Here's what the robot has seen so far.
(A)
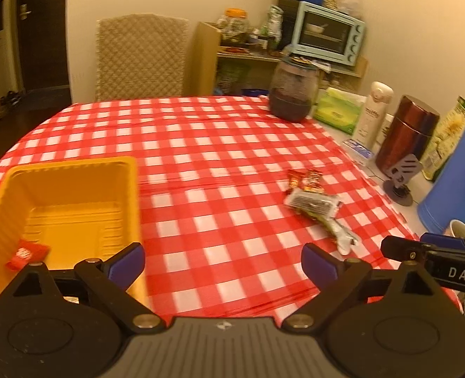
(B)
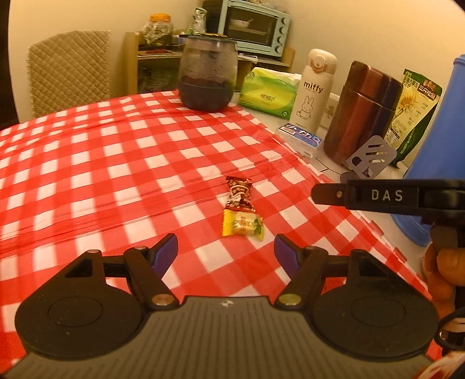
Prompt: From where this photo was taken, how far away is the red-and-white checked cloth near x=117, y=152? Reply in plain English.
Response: Roughly 29.4 centimetres from the viewpoint.

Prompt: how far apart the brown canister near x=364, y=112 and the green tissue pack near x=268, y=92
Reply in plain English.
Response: Roughly 24.2 centimetres in a straight line.

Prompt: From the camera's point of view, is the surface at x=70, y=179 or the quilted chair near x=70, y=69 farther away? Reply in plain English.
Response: I'd go with the quilted chair near x=70, y=69.

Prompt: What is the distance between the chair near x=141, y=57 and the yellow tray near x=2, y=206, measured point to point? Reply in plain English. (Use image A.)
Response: I get 104.5 centimetres.

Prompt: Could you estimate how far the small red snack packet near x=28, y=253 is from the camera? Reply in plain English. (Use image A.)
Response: About 24.6 centimetres.

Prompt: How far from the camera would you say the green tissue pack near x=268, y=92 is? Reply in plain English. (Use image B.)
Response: 48.3 centimetres.

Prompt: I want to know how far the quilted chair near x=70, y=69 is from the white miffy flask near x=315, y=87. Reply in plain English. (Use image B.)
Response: Close to 101.3 centimetres.

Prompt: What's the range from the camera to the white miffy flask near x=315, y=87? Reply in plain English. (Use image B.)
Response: About 36.8 centimetres.

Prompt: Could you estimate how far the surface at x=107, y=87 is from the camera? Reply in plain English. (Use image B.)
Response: Roughly 86.1 centimetres.

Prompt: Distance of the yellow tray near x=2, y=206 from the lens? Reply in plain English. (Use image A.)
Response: That's 25.2 centimetres.

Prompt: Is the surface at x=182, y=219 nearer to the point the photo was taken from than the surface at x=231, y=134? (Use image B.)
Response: Yes

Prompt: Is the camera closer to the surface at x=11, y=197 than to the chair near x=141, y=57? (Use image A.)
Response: Yes

